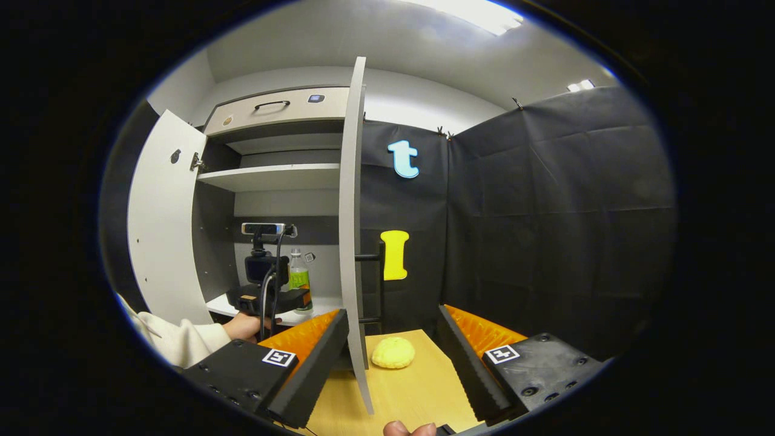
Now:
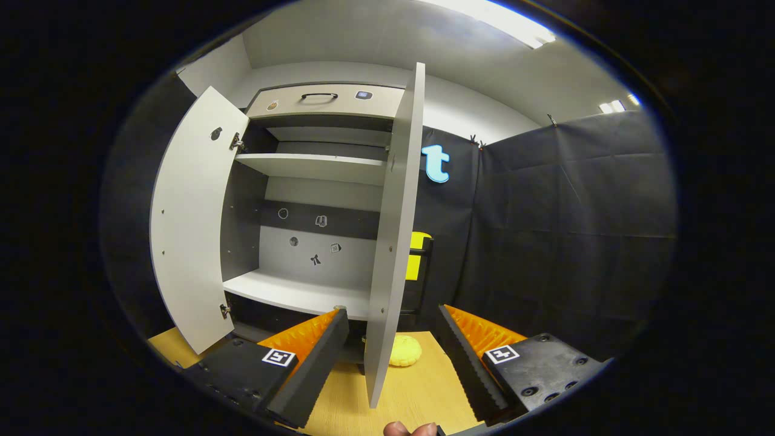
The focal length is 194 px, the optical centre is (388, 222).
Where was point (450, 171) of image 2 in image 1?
[419, 165]
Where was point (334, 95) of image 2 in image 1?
[286, 103]
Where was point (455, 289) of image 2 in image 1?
[441, 284]
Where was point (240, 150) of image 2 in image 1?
[201, 170]
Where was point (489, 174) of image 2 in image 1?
[460, 163]
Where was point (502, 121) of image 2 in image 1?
[472, 111]
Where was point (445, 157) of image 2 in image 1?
[413, 152]
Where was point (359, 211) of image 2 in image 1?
[327, 217]
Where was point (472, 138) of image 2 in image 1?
[439, 130]
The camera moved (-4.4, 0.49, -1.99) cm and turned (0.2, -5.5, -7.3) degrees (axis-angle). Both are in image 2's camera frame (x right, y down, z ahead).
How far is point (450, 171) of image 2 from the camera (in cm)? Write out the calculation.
In image 1: (419, 165)
Lens distortion: too large to triangulate
Depth by eye ≈ 120.2 cm
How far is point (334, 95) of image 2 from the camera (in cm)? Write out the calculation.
In image 1: (286, 103)
Lens distortion: too large to triangulate
Depth by eye ≈ 43.9 cm
